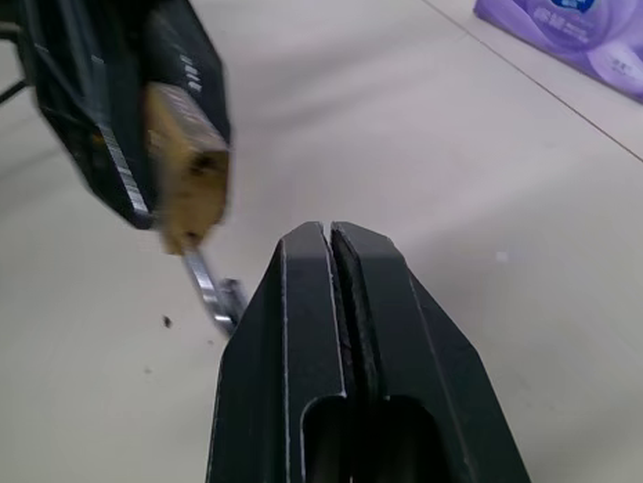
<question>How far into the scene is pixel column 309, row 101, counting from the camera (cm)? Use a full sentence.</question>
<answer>The distance between the lens and pixel column 309, row 101 is 28.2cm.</answer>
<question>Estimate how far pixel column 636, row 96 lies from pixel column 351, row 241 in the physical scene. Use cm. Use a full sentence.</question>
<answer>The segment joining pixel column 351, row 241 and pixel column 636, row 96 has a length of 27.5cm.</answer>
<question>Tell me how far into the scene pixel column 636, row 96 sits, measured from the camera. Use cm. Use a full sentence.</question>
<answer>From where the picture was taken, pixel column 636, row 96 is about 29.1cm away.</answer>
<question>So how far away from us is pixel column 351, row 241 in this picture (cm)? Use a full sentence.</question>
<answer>Pixel column 351, row 241 lies at roughly 8.1cm from the camera.</answer>
